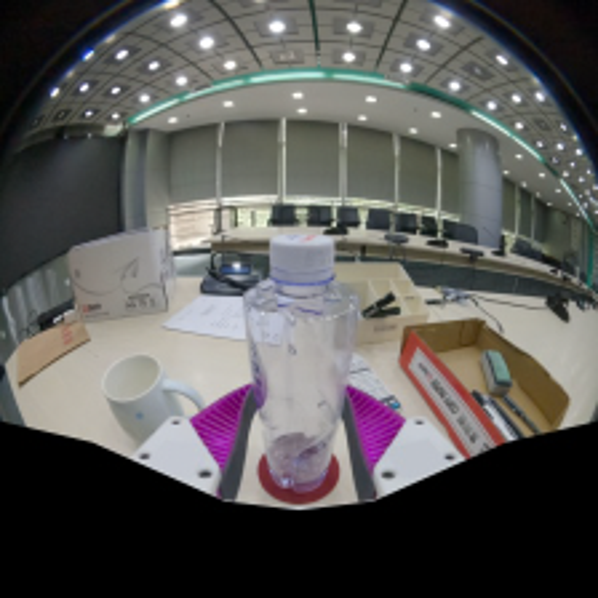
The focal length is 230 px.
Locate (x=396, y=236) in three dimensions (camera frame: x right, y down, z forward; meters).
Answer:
(0.793, -0.508, 1.770)

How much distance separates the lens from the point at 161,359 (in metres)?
0.375

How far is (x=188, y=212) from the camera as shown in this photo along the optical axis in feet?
15.129

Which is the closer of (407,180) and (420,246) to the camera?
(420,246)

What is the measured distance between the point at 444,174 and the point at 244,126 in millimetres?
5181

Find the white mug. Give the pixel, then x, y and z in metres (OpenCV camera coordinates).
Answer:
[140,396], at (-0.155, 0.095, 0.169)

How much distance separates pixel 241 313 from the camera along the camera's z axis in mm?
554

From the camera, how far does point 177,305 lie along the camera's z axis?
1.940ft

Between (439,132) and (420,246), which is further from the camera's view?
(439,132)

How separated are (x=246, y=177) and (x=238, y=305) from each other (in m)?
4.819

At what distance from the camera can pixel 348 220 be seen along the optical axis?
4.731 meters

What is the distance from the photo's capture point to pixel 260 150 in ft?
14.090

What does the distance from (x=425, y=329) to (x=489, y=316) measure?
0.373 m

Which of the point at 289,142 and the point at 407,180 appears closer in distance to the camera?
the point at 289,142

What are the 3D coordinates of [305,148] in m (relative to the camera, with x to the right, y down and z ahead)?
(0.115, -3.289, 4.369)

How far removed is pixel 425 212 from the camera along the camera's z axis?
509.9cm

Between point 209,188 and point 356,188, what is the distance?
330.4cm

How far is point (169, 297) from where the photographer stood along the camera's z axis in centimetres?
59.8

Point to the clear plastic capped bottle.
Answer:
(300,361)
